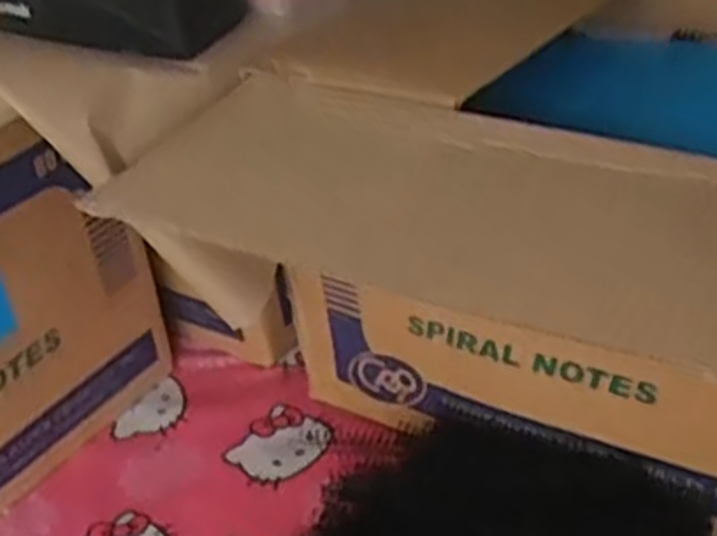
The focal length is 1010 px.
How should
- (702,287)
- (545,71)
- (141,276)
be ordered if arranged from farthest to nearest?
(141,276) > (545,71) > (702,287)

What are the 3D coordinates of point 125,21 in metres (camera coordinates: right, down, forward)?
(-0.164, -0.174, 0.730)

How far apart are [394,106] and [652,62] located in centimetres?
25.7

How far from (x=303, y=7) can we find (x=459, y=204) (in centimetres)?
26.0

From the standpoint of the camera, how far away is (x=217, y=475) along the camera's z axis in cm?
80.2

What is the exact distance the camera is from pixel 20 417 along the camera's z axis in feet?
2.570

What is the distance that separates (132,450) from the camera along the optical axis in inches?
32.99

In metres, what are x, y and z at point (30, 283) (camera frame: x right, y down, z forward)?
(-0.234, 0.011, 0.749)

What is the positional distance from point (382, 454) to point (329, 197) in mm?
195

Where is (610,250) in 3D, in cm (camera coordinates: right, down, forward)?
(14.9, -1.0, 58.8)

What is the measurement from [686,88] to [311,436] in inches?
15.71

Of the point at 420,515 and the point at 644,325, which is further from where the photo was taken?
the point at 420,515

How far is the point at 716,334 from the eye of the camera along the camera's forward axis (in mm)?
586

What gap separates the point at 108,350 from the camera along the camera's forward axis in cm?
83.9

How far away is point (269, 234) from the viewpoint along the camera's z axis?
0.688m

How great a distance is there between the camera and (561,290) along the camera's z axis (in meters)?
0.625

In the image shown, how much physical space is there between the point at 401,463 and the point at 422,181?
0.217 m

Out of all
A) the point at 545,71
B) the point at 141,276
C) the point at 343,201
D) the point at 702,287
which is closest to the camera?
the point at 702,287

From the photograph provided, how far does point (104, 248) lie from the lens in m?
0.796

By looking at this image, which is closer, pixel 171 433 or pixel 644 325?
pixel 644 325

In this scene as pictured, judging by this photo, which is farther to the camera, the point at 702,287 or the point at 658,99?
the point at 658,99

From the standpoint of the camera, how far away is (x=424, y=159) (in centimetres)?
60.9

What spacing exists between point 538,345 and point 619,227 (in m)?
0.131
